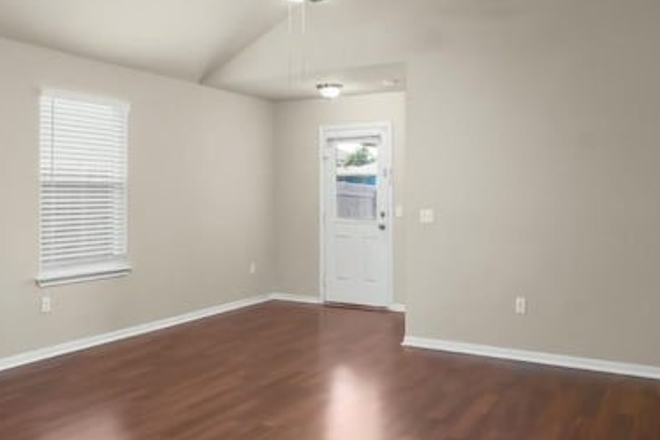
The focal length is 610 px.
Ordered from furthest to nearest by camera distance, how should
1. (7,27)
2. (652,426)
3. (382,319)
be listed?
(382,319) > (7,27) > (652,426)

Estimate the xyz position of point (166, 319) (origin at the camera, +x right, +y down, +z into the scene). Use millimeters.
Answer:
(-1640, 990, 6091)

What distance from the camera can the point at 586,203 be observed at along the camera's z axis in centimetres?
461

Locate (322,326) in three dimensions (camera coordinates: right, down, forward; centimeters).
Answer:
(-8, 106, 613)

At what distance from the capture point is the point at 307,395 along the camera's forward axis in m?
4.02

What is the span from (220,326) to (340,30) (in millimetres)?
3079

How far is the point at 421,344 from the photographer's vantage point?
17.3 ft

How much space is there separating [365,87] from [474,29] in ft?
5.49

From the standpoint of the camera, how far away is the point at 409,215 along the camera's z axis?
17.6 feet

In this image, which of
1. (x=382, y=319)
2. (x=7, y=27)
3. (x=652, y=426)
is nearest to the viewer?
(x=652, y=426)

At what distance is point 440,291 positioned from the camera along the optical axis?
5195 millimetres

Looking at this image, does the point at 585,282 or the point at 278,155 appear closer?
the point at 585,282

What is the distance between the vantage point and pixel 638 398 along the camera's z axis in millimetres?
4008

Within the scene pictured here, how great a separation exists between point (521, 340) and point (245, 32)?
3.75 m

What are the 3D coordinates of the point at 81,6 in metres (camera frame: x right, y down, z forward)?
(-1.87, -1.61, 4.49)

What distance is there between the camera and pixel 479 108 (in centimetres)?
497

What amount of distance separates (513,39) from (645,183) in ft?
4.85

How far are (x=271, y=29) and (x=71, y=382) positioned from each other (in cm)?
367

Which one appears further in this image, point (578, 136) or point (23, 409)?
point (578, 136)

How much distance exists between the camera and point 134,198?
18.8ft

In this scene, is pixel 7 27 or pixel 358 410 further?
pixel 7 27

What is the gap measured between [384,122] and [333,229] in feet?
4.64

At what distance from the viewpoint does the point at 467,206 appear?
506cm
